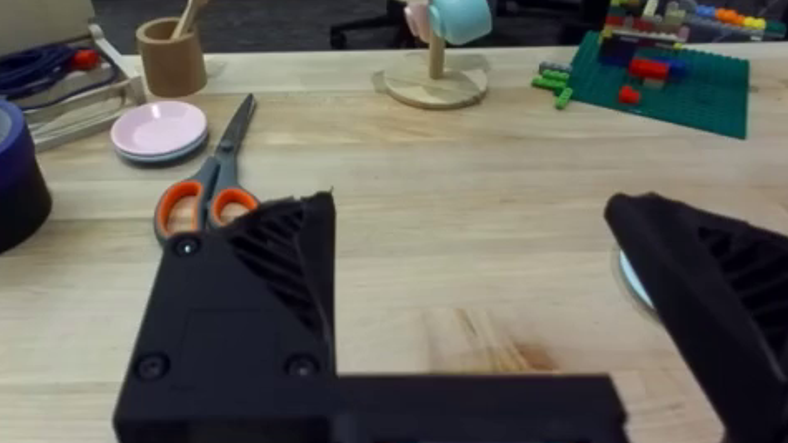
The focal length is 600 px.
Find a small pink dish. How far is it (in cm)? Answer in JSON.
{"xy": [161, 128], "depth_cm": 52.5}
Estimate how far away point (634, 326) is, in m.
0.361
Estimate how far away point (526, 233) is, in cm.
42.6
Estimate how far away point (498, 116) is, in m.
0.550
